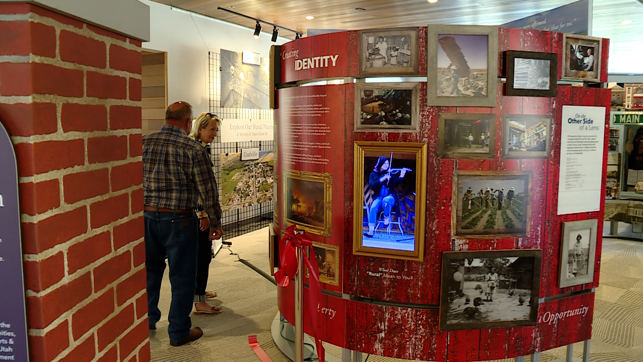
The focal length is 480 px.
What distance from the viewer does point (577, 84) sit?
2.70 metres

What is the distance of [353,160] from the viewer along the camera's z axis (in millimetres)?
2633

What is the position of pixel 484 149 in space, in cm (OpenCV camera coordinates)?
(85, -17, 251)

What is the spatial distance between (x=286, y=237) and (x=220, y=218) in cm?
162

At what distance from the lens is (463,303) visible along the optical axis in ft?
8.56

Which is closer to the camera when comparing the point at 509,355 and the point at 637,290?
the point at 509,355

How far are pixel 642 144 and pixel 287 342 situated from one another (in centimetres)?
593

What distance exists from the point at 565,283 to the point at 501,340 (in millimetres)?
498

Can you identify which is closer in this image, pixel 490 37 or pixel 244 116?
pixel 490 37

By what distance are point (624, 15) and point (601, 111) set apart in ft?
14.3

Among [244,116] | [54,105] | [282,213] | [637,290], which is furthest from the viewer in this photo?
[244,116]

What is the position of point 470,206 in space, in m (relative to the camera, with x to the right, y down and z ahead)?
(0.79, 0.13, 2.55)

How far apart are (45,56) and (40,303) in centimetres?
51

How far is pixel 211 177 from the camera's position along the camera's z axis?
11.4 feet

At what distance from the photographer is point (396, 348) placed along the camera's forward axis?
2.69 m

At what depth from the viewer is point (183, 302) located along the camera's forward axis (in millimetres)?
3398

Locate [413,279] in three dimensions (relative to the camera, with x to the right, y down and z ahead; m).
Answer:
(0.50, 0.53, 2.62)

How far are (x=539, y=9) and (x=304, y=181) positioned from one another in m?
4.47

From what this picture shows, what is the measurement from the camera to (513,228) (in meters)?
2.60

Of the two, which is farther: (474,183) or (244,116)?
(244,116)

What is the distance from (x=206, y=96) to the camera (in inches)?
243

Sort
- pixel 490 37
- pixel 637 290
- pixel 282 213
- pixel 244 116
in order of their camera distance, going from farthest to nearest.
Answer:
pixel 244 116 → pixel 637 290 → pixel 282 213 → pixel 490 37

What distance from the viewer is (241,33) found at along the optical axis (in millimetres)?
6801
